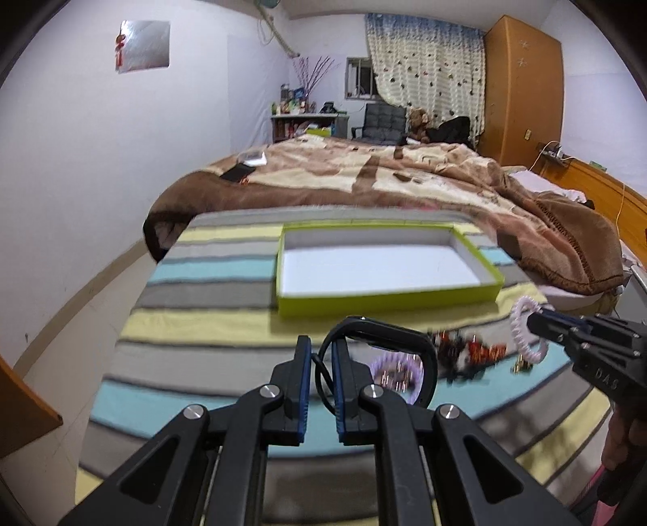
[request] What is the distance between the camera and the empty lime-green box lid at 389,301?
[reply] 25.1 cm
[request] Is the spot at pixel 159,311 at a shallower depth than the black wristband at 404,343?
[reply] no
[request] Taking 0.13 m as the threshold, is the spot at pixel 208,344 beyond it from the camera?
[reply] yes
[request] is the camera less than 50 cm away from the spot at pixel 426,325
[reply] yes
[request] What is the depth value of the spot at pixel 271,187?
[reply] 77.4 cm
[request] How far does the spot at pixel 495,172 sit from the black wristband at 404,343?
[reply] 143.9 cm
